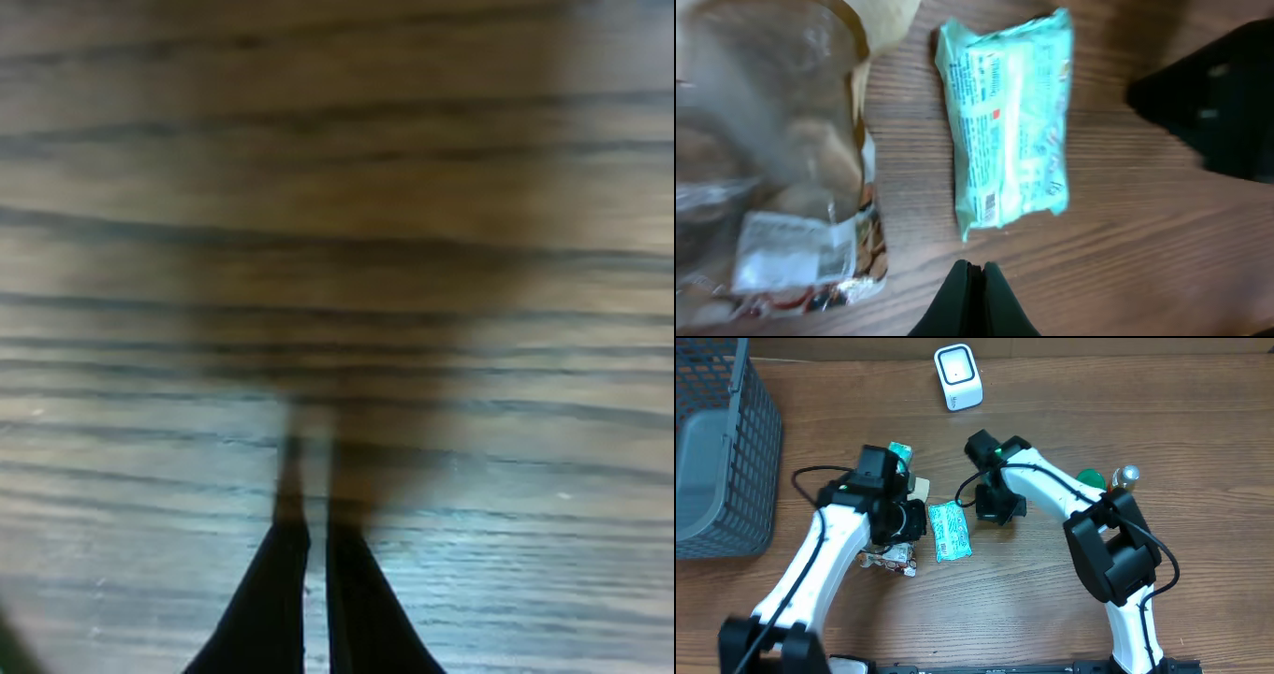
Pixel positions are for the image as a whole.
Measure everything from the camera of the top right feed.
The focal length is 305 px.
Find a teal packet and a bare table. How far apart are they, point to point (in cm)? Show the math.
Teal packet: at (1012, 117), depth: about 16.1 cm
Bare table: at (1125, 271), depth: about 27.4 cm
Gap across the image: about 16.7 cm
Depth gap = 27.4 - 16.1 = 11.3 cm
Straight-line distance = sqrt(gap across the image^2 + depth gap^2) = sqrt(16.7^2 + 11.3^2) = 20.2 cm
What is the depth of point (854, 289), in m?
0.167
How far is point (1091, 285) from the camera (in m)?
0.266
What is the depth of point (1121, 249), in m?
0.264
